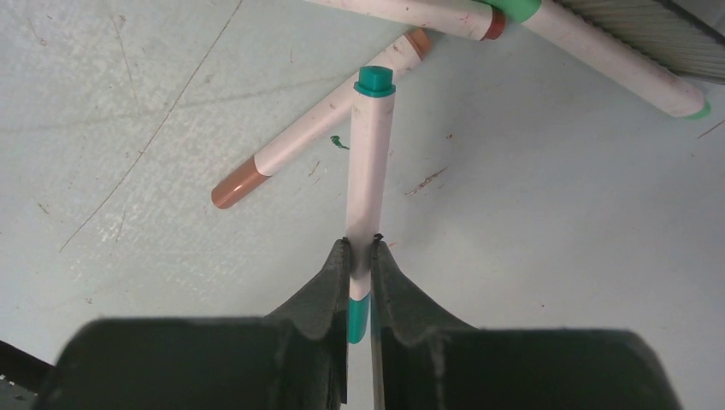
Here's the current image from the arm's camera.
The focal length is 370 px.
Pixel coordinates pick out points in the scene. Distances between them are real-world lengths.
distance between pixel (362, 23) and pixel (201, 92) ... 7.7 cm
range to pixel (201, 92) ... 16.4 cm
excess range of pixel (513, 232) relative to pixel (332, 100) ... 4.0 cm
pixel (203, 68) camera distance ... 15.9 cm
